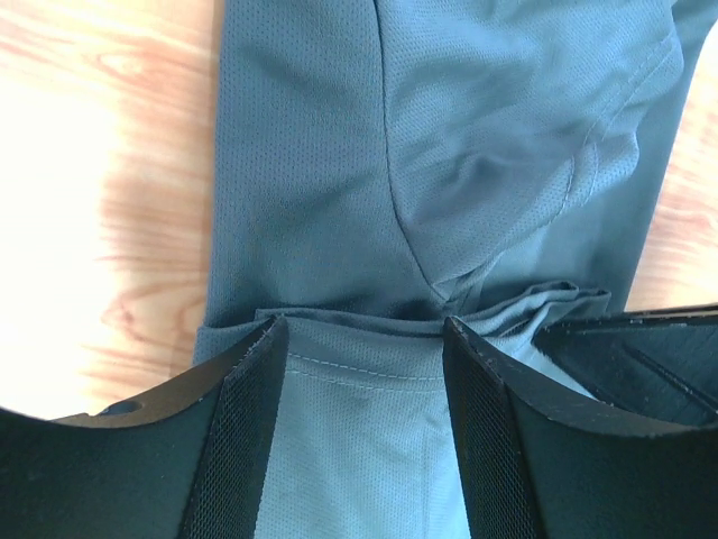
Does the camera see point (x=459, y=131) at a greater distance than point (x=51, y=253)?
yes
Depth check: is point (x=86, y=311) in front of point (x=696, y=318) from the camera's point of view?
yes
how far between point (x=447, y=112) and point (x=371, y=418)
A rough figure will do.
About 11 centimeters.
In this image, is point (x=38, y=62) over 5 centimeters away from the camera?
yes
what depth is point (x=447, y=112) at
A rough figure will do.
About 16 centimeters from the camera.
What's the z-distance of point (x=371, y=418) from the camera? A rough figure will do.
Maybe 16 centimeters.
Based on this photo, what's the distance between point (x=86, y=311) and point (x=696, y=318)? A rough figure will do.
Approximately 21 centimeters.
